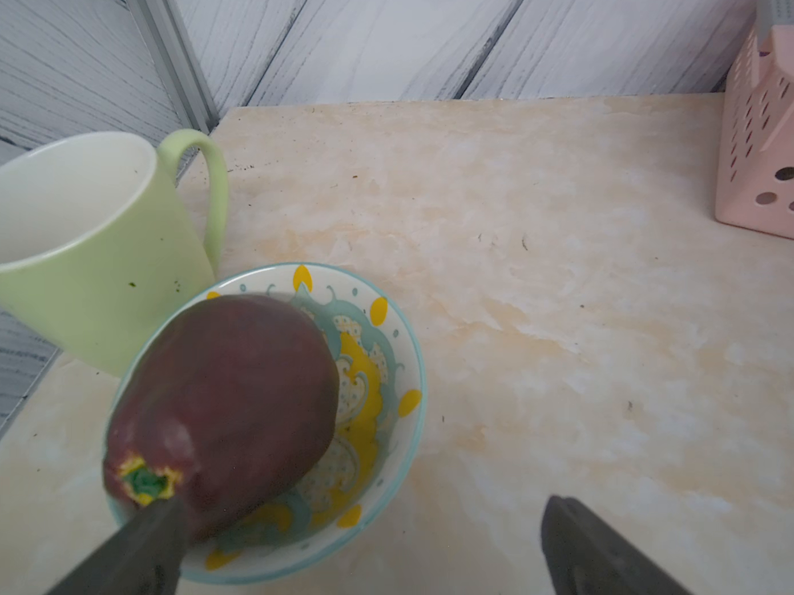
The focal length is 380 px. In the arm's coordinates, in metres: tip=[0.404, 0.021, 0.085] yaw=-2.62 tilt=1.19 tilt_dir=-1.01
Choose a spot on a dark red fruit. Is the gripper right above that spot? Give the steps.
Dark red fruit: pixel (229, 402)
Where the gripper would land: (355, 524)
Error right in the image ≈ -0.033 m
Error up in the image ≈ 0.023 m
Image right, in the arm's axes = (cos(yaw), sin(yaw)) = (cos(-2.62), sin(-2.62)) = (-0.867, -0.498)
Image up, in the arm's axes = (-sin(yaw), cos(yaw)) = (0.498, -0.867)
Move = error right · image right + error up · image up = -0.033 · (-0.867, -0.498) + 0.023 · (0.498, -0.867) = (0.040, -0.004) m
New position = tip + move = (0.404, 0.021) + (0.040, -0.004) = (0.444, 0.017) m
Length of the move = √(0.040² + (-0.004)²) = 0.040 m
Lined up (within 0.02 m)? 0.040 ≥ 0.02, so no
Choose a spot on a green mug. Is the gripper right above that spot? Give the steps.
Green mug: pixel (76, 260)
Where the gripper would land: (355, 524)
Error right in the image ≈ -0.086 m
Error up in the image ≈ 0.063 m
Image right, in the arm's axes = (cos(yaw), sin(yaw)) = (cos(-2.62), sin(-2.62)) = (-0.867, -0.498)
Image up, in the arm's axes = (-sin(yaw), cos(yaw)) = (0.498, -0.867)
Move = error right · image right + error up · image up = -0.086 · (-0.867, -0.498) + 0.063 · (0.498, -0.867) = (0.106, -0.012) m
New position = tip + move = (0.404, 0.021) + (0.106, -0.012) = (0.510, 0.009) m
Length of the move = √(0.106² + (-0.012)²) = 0.107 m
Lined up (within 0.02 m)? 0.107 ≥ 0.02, so no
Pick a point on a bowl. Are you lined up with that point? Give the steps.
Bowl: pixel (389, 343)
Where the gripper would land: (355, 524)
Error right in the image ≈ 0.016 m
Error up in the image ≈ 0.059 m
Image right, in the arm's axes = (cos(yaw), sin(yaw)) = (cos(-2.62), sin(-2.62)) = (-0.867, -0.498)
Image up, in the arm's axes = (-sin(yaw), cos(yaw)) = (0.498, -0.867)
Move = error right · image right + error up · image up = 0.016 · (-0.867, -0.498) + 0.059 · (0.498, -0.867) = (0.016, -0.059) m
New position = tip + move = (0.404, 0.021) + (0.016, -0.059) = (0.420, -0.038) m
Length of the move = √(0.016² + (-0.059)²) = 0.061 m
Lined up (within 0.02 m)? 0.061 ≥ 0.02, so no
